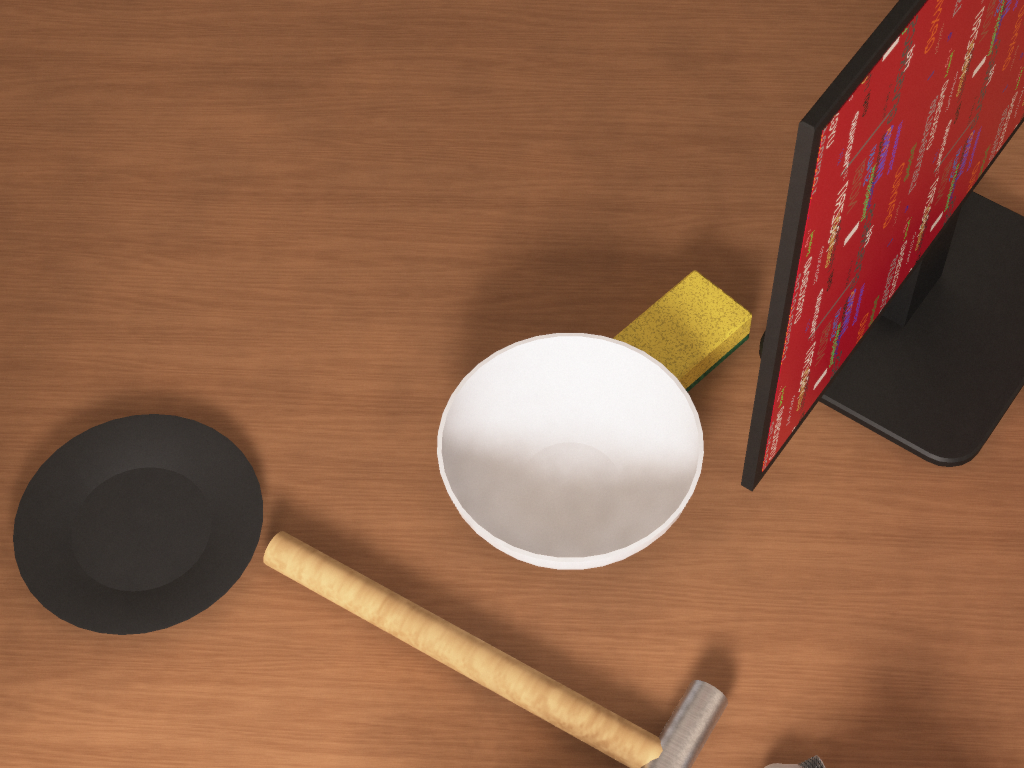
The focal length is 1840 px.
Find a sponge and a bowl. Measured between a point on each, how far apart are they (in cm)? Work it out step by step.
Sponge: at (690, 329), depth ≈ 128.0 cm
Bowl: at (570, 450), depth ≈ 126.1 cm
Offset across the image ≈ 11.8 cm
Depth offset = 128.0 − 126.1 = 1.9 cm
Total distance = √(offset across the image² + depth offset²) = √(11.8² + 1.9²) = 12.0 cm
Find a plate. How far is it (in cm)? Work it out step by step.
Pixel: (138, 524)
Opposite edges: (20, 571), (256, 477)
Apparent size = √((256 − 20)² + (571 − 477)²) = 254 px
Actual size ≈ 16.5 cm
Distance from the camera = focal length × actual size ÷ apparent size = 1840 × 16.5 ÷ 254 = 119.5 cm
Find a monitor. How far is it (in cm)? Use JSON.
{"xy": [880, 225], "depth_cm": 102.5}
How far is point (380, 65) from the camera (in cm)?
146.1
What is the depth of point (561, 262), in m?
1.352
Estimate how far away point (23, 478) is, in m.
1.265
